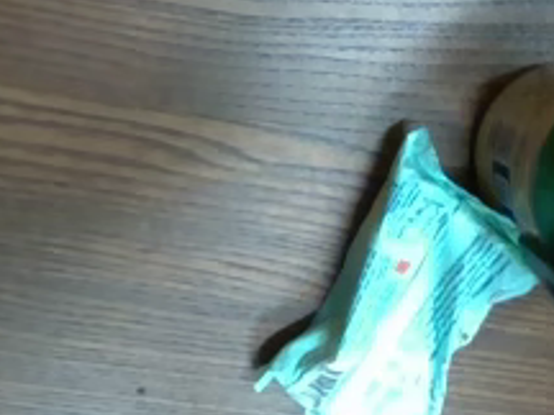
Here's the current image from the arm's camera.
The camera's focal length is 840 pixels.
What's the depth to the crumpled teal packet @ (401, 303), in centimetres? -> About 31.6 centimetres
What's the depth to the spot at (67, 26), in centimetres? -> About 30.7 centimetres
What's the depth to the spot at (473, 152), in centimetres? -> About 33.4 centimetres
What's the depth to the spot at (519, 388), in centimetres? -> About 36.5 centimetres
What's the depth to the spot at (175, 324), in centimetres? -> About 34.1 centimetres
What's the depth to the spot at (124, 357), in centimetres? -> About 34.2 centimetres
